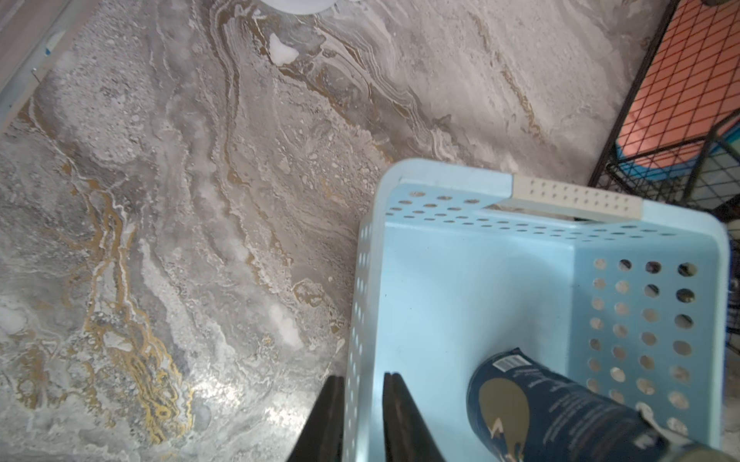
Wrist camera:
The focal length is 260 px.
Query: Given the spot at x=227, y=377 and the spot at x=497, y=52, return the one closer to the camera. Use a full sentence.
Result: In this photo, of the spot at x=227, y=377 and the spot at x=497, y=52, the one closer to the camera is the spot at x=227, y=377.
Query: Checking: how far is the spot at x=581, y=45 from my camera right now? Use a full sentence.
Result: The camera sees the spot at x=581, y=45 at a depth of 24.7 cm.
Query: Give the depth of the spot at x=629, y=189 relative to the camera. Use a full sentence.
Result: From the viewpoint of this photo, the spot at x=629, y=189 is 24.4 cm away.
Query: How far into the scene is the spot at x=160, y=436, counting from the camera? Use a full sentence.
Result: The spot at x=160, y=436 has a depth from the camera of 15.6 cm.
Query: Which is at less depth: the spot at x=448, y=193 or the spot at x=654, y=377? Use a full sentence.
Result: Looking at the spot at x=448, y=193 and the spot at x=654, y=377, what sits nearer the lens is the spot at x=448, y=193.
Query: What distance separates the spot at x=581, y=45 from the spot at x=227, y=377? Use a full sentence.
Result: The actual distance between the spot at x=581, y=45 and the spot at x=227, y=377 is close to 39.8 cm.
